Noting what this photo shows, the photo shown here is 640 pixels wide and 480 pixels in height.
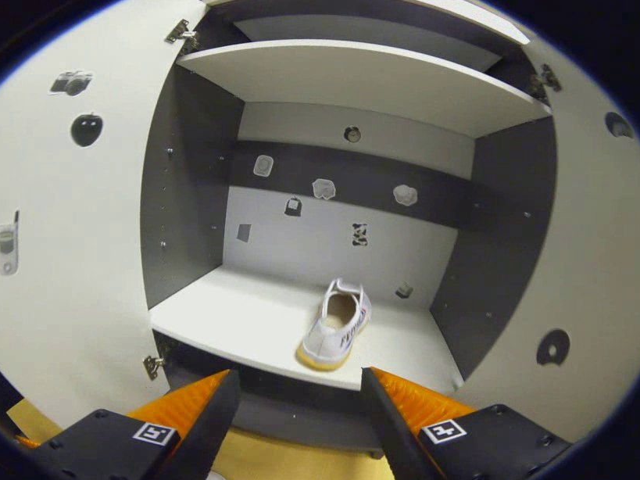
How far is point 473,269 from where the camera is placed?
0.359 m

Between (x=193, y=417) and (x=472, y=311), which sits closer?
(x=193, y=417)

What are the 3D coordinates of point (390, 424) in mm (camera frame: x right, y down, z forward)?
(33, 88, 76)

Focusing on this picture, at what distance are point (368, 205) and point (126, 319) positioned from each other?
0.463 metres

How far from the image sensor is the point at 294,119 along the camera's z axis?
455 mm

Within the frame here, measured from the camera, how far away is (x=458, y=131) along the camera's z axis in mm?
406

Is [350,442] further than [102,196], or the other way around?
[350,442]

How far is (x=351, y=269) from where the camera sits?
0.507 metres

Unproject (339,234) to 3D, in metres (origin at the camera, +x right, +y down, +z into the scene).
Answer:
(0.039, -0.014, 0.494)

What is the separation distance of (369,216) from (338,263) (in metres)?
0.125

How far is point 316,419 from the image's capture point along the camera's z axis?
0.350m

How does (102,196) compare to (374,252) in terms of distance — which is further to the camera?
(374,252)

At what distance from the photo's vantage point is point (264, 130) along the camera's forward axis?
1.526 ft

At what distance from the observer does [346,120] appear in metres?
0.443

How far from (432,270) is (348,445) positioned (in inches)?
16.63

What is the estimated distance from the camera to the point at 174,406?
0.076 metres

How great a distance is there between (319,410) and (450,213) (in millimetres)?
508

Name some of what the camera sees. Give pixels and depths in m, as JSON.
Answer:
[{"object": "smooth shelf", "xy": [234, 319], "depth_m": 0.343}]
